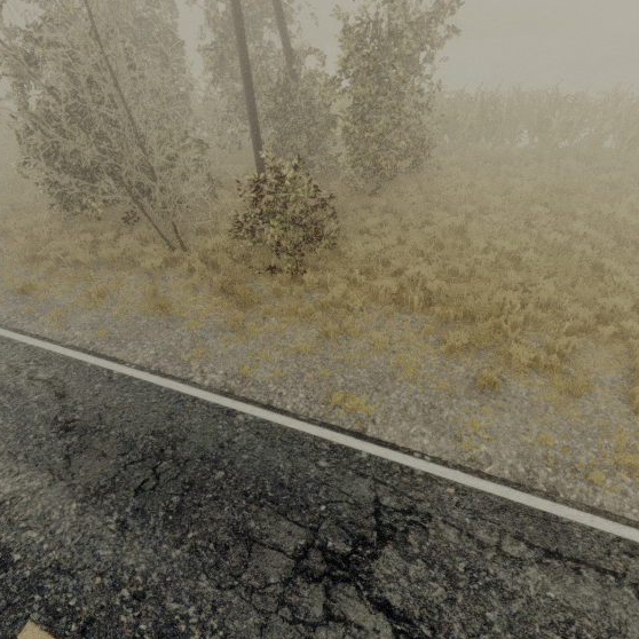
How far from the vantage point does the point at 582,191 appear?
10.9 meters

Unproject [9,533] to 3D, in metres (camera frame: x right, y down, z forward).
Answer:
(-4.34, 3.00, 5.03)

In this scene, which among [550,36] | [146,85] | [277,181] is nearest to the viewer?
[277,181]

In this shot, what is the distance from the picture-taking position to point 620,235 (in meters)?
9.60

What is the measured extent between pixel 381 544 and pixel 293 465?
1629 mm

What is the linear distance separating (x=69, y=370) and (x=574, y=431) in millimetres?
9288

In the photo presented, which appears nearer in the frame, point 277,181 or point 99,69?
point 277,181

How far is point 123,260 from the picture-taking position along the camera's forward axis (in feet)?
35.8

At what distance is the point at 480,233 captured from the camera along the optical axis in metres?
9.95

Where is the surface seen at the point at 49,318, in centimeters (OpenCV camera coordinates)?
(-666, 0, 904)

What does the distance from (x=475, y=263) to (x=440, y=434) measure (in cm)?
531

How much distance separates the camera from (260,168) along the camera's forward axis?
11.1m

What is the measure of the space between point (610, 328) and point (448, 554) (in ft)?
17.6

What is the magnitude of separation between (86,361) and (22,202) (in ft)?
35.2

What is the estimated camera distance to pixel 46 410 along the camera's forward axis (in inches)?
262

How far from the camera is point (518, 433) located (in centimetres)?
577

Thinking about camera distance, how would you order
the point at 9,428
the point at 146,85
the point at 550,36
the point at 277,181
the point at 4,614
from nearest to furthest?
the point at 4,614 < the point at 9,428 < the point at 277,181 < the point at 146,85 < the point at 550,36

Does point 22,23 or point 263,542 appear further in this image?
point 22,23

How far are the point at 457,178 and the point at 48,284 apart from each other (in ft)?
42.5

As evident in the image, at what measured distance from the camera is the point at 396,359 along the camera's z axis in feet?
23.4

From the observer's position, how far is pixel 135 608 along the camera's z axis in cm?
425

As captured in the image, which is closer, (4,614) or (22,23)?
(4,614)

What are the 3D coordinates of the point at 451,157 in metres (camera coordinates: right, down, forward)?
(4.96, -6.03, 13.93)
